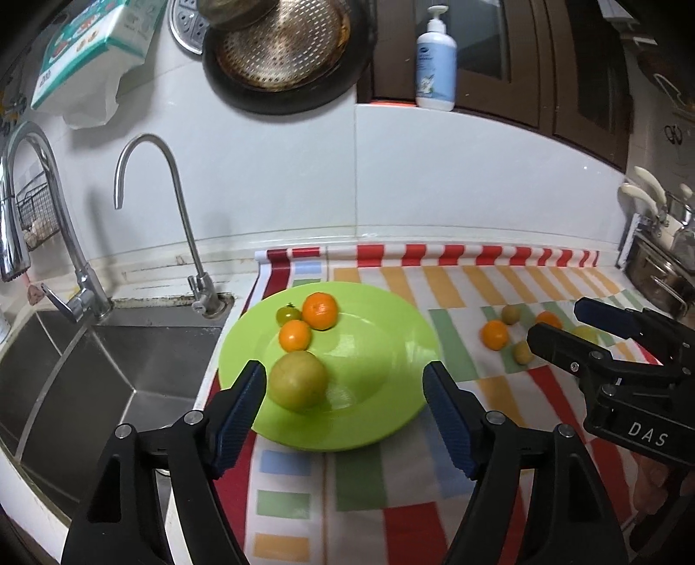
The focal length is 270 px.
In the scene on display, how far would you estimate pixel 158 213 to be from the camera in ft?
1.19

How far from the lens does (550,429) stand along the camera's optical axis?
0.18m

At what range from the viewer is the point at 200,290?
33.7cm

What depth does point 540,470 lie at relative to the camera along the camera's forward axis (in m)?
0.05

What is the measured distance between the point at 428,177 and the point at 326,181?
15.3 centimetres

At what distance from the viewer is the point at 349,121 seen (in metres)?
0.31

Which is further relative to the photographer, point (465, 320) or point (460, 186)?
point (460, 186)

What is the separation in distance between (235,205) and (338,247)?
17.3 cm

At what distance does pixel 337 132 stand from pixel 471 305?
0.980ft

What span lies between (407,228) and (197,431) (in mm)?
401

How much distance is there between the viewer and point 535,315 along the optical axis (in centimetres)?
31.1

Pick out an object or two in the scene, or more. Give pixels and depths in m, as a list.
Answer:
- round lime-green plastic plate [391,330]: 0.291 m
- greenish tomato [288,313]: 0.286 m
- large yellow-green pear-like fruit [298,380]: 0.197 m

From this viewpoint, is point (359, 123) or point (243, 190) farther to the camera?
point (243, 190)

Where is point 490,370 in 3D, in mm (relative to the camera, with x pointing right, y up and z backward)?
(155, -79, -246)

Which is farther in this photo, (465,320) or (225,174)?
(225,174)

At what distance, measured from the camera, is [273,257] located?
39.9 centimetres

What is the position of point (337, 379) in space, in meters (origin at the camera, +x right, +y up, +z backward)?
(-0.007, -0.080, -0.245)

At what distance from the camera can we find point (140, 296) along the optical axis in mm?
386
